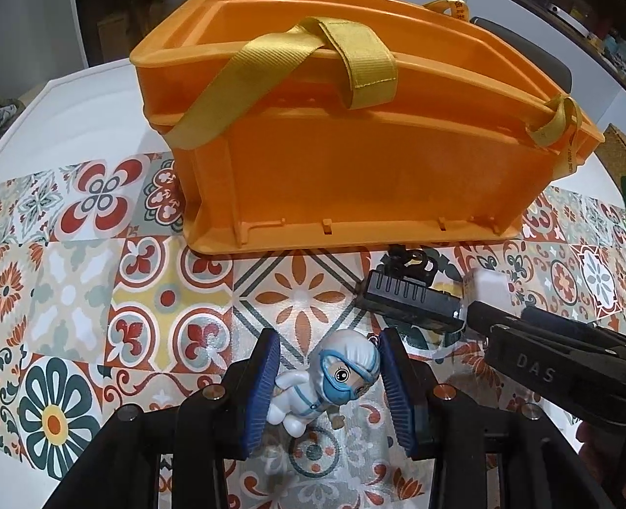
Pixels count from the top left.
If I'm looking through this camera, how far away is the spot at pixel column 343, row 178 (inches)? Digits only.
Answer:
6.7
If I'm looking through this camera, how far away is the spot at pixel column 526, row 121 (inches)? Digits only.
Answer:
4.7
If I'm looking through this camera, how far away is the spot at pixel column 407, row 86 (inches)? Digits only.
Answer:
4.2
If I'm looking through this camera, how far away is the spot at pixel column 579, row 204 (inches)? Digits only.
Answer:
12.6
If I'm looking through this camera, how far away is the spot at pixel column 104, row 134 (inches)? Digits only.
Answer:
10.6
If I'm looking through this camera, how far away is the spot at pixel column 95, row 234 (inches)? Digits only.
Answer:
8.0
